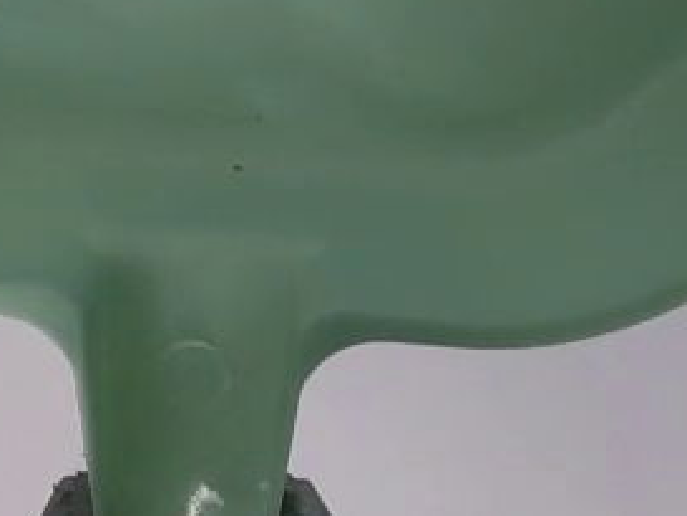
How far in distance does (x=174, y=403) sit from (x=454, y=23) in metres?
0.05

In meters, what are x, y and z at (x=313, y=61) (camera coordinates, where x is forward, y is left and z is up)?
(0.115, 0.004, 0.022)

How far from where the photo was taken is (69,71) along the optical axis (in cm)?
11.1

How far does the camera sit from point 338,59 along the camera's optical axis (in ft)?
0.38

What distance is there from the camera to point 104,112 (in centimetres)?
11.3

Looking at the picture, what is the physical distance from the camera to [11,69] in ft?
0.36

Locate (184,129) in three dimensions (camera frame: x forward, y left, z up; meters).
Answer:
(0.115, 0.019, 0.015)

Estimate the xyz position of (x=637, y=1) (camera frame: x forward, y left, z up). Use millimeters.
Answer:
(119, -33, 29)

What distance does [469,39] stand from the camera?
117mm

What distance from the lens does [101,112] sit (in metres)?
0.11

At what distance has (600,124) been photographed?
121mm

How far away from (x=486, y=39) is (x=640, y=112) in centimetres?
2.0

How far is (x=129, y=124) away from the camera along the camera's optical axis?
4.48 inches

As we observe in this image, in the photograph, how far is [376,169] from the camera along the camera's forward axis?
4.63 inches
